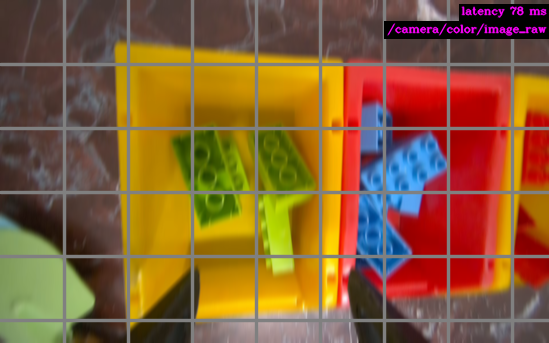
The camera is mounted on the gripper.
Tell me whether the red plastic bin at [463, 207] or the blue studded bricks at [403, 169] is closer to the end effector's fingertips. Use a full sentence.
Of the red plastic bin at [463, 207] and the blue studded bricks at [403, 169], the fingers are closer to the blue studded bricks.

